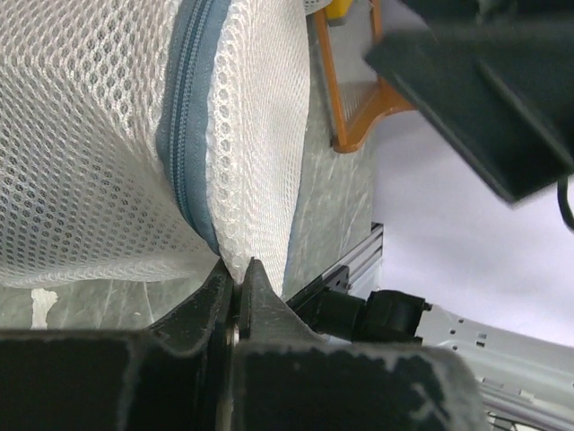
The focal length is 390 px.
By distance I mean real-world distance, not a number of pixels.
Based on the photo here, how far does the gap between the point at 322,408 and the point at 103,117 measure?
10.9cm

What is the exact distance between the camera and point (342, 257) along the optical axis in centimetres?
64.1

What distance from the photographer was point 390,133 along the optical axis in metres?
0.745

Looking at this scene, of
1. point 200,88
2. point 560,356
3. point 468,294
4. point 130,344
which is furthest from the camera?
point 468,294

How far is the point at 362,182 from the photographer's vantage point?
0.678 m

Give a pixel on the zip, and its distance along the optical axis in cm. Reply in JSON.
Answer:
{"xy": [190, 135], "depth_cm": 10.8}

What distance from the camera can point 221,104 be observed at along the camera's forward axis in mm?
110

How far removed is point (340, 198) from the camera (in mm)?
602

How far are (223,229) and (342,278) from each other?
0.528m

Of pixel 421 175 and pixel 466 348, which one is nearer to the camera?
pixel 466 348

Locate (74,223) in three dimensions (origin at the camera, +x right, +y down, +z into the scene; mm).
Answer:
(-77, 3, 136)

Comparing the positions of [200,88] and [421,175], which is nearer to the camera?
[200,88]

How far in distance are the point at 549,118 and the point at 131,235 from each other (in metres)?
0.153

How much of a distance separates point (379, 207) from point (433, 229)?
10.9cm

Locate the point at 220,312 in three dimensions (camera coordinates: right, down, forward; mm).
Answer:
(-16, 22, 89)

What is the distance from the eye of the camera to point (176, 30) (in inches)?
4.15

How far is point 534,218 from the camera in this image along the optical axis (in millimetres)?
666

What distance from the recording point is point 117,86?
0.109m
